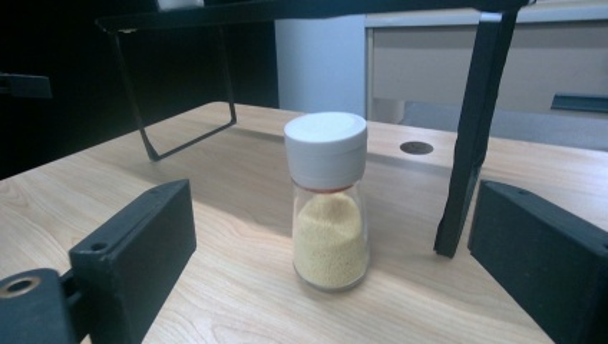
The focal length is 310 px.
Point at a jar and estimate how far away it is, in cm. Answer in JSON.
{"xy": [326, 135], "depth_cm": 22.8}
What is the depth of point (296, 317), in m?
0.274
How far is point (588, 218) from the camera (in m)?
0.363
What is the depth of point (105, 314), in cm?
6.2
